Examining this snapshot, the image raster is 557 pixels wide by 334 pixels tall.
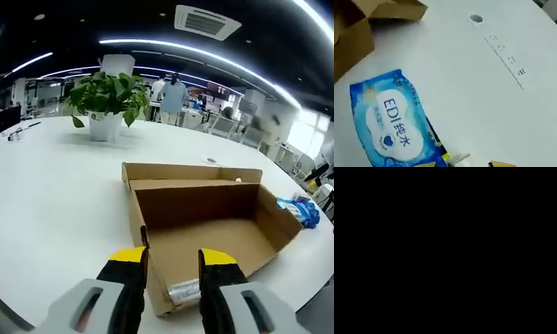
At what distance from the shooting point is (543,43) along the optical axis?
428 millimetres

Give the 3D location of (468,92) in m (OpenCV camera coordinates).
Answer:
(0.045, 0.018, 0.277)

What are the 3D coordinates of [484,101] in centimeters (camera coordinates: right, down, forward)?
(7.9, 3.6, 27.3)

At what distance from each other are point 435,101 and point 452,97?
3.3 centimetres

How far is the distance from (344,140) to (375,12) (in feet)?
0.785

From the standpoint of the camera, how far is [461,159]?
6.43 inches

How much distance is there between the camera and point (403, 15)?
0.287 meters

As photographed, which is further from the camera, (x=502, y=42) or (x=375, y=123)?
(x=502, y=42)

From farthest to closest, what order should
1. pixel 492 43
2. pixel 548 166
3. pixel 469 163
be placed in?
pixel 492 43
pixel 548 166
pixel 469 163

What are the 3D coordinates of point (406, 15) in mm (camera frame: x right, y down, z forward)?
(-94, -159, 290)

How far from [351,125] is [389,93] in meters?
0.106

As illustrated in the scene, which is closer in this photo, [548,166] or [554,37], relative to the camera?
[548,166]

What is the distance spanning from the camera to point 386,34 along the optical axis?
0.320 meters

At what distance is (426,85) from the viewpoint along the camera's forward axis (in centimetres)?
27.1

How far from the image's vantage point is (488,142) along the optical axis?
0.234m

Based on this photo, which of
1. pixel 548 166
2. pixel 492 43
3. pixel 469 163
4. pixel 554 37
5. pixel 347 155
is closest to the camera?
pixel 469 163

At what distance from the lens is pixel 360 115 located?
190 mm

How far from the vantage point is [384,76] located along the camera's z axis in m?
0.223

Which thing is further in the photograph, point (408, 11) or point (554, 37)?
point (554, 37)

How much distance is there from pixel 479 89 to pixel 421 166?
0.711 feet

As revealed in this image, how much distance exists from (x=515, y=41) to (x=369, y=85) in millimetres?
401

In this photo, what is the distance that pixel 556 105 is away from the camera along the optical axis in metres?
0.302

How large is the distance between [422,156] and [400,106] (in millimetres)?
82
